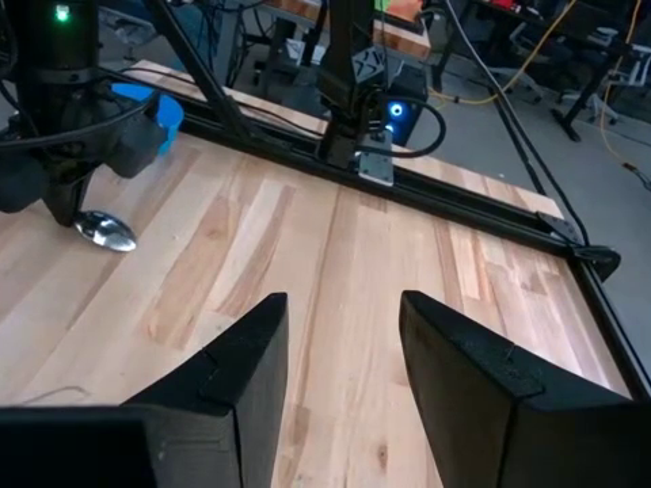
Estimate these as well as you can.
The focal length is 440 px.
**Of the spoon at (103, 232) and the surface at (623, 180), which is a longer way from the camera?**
The surface at (623, 180) is further.

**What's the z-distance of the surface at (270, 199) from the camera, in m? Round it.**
About 0.54 meters.

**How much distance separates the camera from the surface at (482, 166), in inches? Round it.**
Roughly 120 inches from the viewpoint.

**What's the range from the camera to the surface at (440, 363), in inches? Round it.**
Around 3 inches.

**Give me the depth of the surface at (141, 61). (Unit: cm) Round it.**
Looks like 72 centimeters.

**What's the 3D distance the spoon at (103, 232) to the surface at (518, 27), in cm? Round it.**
Close to 453 centimeters.

